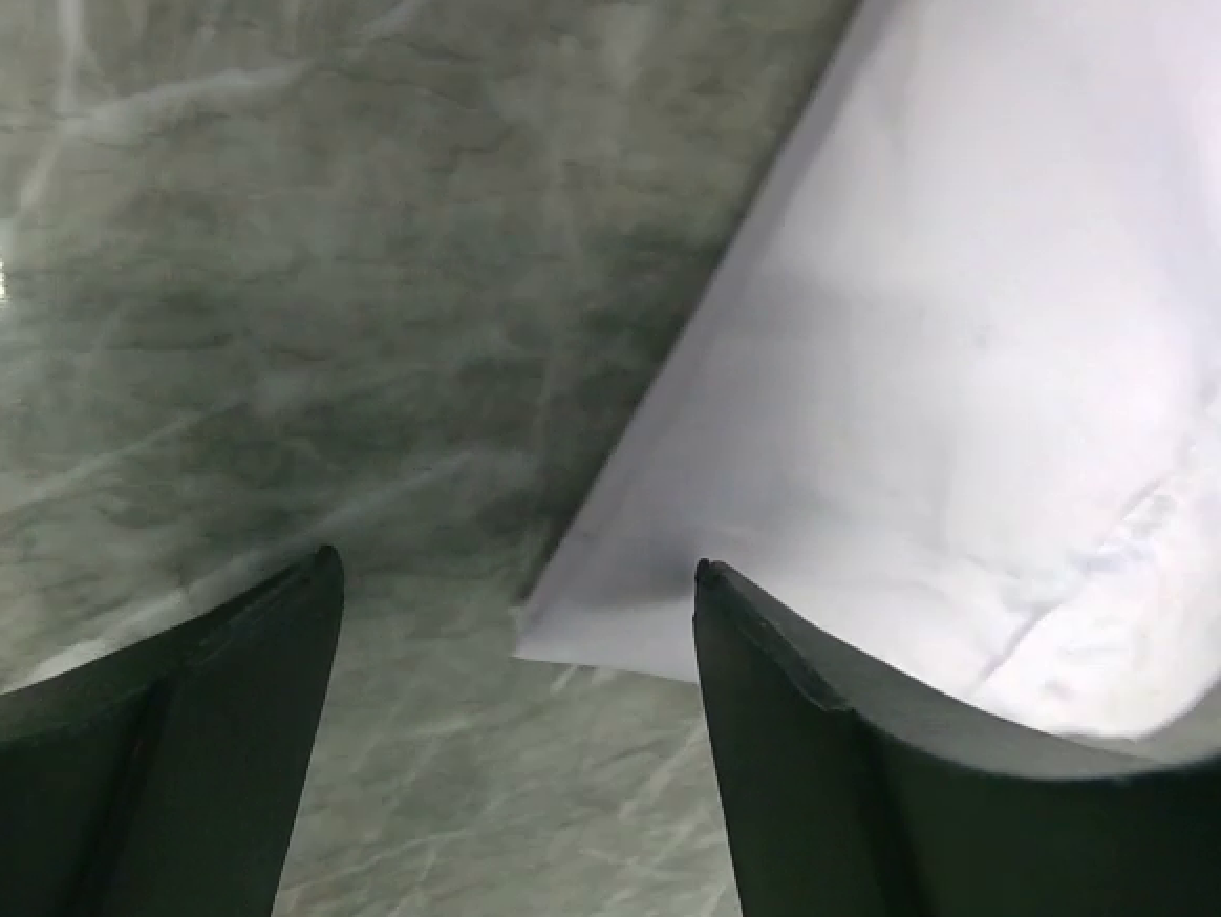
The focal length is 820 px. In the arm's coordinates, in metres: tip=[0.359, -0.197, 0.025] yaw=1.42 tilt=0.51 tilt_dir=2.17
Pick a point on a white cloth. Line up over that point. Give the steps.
White cloth: pixel (934, 406)
Where the gripper would land: (489, 531)
Offset right in the image ≈ 0.095 m
Offset up in the image ≈ 0.016 m
Image right, in the arm's axes = (cos(yaw), sin(yaw)) = (cos(1.42), sin(1.42)) = (0.150, 0.989)
Image up, in the arm's axes = (-sin(yaw), cos(yaw)) = (-0.989, 0.150)
Move = offset right × image right + offset up × image up = 0.095 × (0.150, 0.989) + 0.016 × (-0.989, 0.150) = (-0.002, 0.096) m
Goal = tip + move = (0.359, -0.197) + (-0.002, 0.096) = (0.357, -0.101) m
Length of the move = √((-0.002)² + 0.096²) = 0.096 m
Lined up before moving (within 0.02 m)? 0.096 ≥ 0.02, so no
